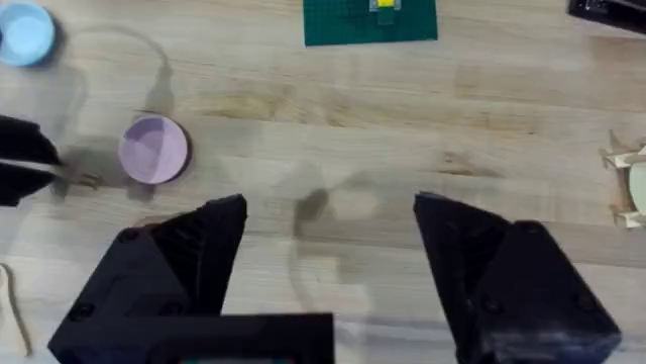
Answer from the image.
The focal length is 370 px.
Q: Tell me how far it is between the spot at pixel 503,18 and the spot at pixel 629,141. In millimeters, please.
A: 208 millimeters
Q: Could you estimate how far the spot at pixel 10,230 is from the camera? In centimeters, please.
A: 43.2 centimeters
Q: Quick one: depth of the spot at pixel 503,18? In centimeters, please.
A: 44.8 centimeters
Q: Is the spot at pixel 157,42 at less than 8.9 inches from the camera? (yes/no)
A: No
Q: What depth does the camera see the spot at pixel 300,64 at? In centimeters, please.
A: 44.4 centimeters
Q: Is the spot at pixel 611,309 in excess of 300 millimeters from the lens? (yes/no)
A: Yes
